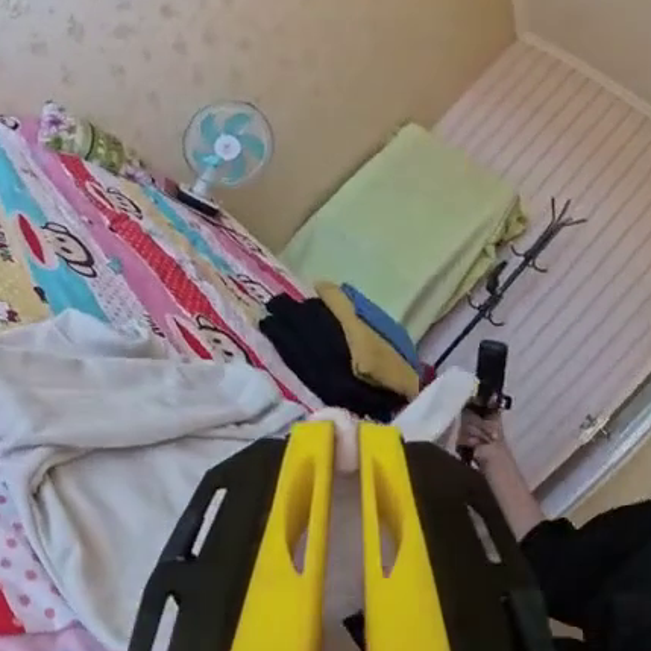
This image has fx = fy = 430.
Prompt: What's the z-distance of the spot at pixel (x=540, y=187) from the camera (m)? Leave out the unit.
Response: 3.103

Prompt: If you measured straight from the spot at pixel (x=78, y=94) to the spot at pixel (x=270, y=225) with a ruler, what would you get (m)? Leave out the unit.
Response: 1.585

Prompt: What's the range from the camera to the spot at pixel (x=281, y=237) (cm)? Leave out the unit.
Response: 314.3

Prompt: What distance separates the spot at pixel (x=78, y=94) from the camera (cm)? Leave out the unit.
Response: 156.7

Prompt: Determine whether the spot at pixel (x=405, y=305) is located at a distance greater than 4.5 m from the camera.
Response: no

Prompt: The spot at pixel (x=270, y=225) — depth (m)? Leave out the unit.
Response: 2.969

